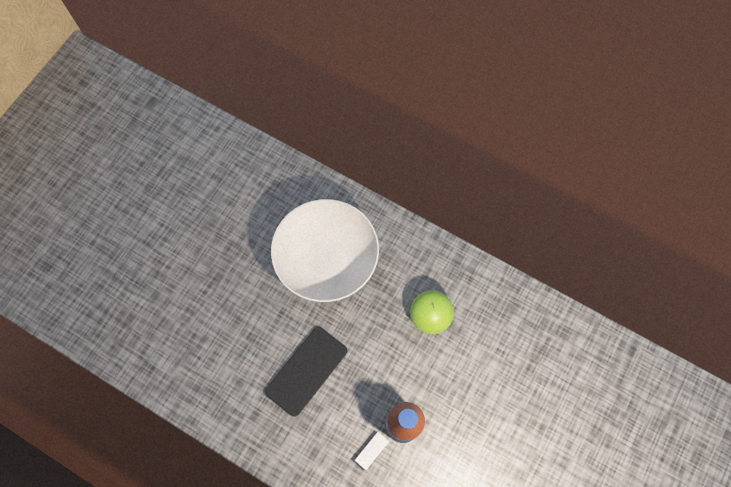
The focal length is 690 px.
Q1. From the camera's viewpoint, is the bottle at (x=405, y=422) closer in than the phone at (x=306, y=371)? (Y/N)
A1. Y

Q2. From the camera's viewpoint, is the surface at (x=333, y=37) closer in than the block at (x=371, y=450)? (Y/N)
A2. N

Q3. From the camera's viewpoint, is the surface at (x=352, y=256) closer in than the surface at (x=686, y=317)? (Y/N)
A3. Y

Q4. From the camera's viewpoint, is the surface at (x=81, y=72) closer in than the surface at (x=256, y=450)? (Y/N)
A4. N

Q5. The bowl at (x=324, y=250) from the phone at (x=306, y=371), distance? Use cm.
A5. The direct distance between the bowl at (x=324, y=250) and the phone at (x=306, y=371) works out to 23 cm.

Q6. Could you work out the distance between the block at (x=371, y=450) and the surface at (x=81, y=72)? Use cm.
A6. The surface at (x=81, y=72) lies at a distance from the block at (x=371, y=450) of about 97 cm.

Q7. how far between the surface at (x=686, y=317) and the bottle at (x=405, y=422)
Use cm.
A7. Between the surface at (x=686, y=317) and the bottle at (x=405, y=422), the distance is 127 cm.

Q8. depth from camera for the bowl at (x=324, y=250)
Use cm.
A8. The z-distance from the camera to the bowl at (x=324, y=250) is 131 cm.

